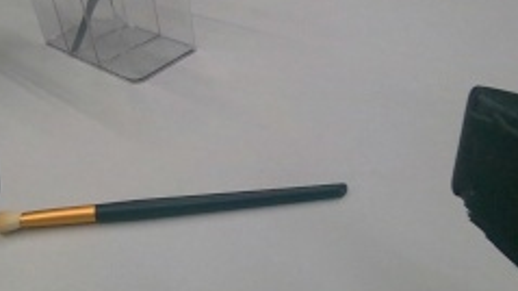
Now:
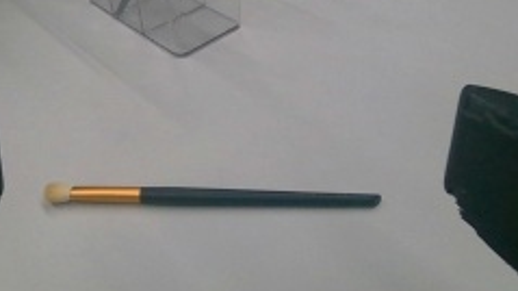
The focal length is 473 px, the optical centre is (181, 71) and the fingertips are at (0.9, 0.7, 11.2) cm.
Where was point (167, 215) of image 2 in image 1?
[124, 230]
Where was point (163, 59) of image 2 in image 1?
[120, 86]
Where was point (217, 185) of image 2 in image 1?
[177, 195]
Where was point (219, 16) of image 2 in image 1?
[175, 43]
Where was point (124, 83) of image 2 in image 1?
[80, 113]
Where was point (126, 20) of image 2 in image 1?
[81, 55]
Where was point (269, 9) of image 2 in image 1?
[224, 33]
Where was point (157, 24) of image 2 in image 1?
[112, 56]
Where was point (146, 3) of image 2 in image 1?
[101, 39]
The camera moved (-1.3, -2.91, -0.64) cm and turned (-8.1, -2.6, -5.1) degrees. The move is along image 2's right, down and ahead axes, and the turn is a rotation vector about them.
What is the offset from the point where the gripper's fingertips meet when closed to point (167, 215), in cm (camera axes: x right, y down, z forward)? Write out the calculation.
Match in image 1: (124, 230)
Lens distortion: small
Without the rotation = (124, 230) rotated by (8.1, 2.6, 5.1) degrees = (137, 154)
Disparity in y = 154 − 215 = -61 px
Pixels from centre = 154 − 71 = 83 px
Depth = (focal length × move down − pixels from centre × move ahead) / disparity = (473 × (-2.91) − 83 × (-0.64)) / (-61) = (-1376.43 − (-53.12)) / (-61) = -1323.31 / (-61) = 21.7 cm
Right of the camera = (x − centre x) × depth / focal length = (167 − 181) × 21.7 / 473 = -0.6 cm
Down from the camera = (y − centre y) × depth / focal length = (215 − 71) × 21.7 / 473 = 6.6 cm
Offset = (right, down, depth) − fingertips = (-0.6, 6.6, 21.7) − (0.9, 0.7, 11.2) = (-1.5, 5.9, 10.5) cm
If I closed now, would that point be between the fingertips? no
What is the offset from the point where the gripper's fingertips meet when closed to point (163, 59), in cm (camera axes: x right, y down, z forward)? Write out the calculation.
Match in image 1: (120, 86)
Lens distortion: small
Without the rotation = (120, 86) rotated by (8.1, 2.6, 5.1) degrees = (143, 15)
Disparity in y = 15 − 59 = -44 px
Pixels from centre = 15 − 71 = -56 px
Depth = (focal length × move down − pixels from centre × move ahead) / disparity = (473 × (-2.91) − (-56) × (-0.64)) / (-44) = (-1376.43 − 35.84) / (-44) = -1412.27 / (-44) = 32.1 cm
Right of the camera = (x − centre x) × depth / focal length = (163 − 181) × 32.1 / 473 = -1.2 cm
Down from the camera = (y − centre y) × depth / focal length = (59 − 71) × 32.1 / 473 = -0.8 cm
Offset = (right, down, depth) − fingertips = (-1.2, -0.8, 32.1) − (0.9, 0.7, 11.2) = (-2.1, -1.5, 20.9) cm
If I closed now, would that point be between the fingertips? no
